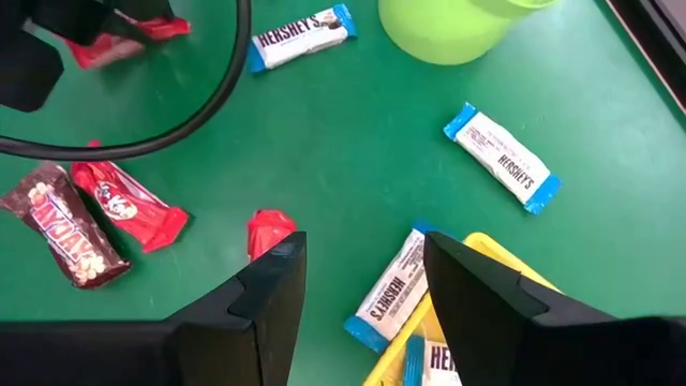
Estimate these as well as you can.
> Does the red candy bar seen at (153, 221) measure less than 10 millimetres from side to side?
Nope
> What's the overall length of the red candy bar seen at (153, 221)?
82 millimetres
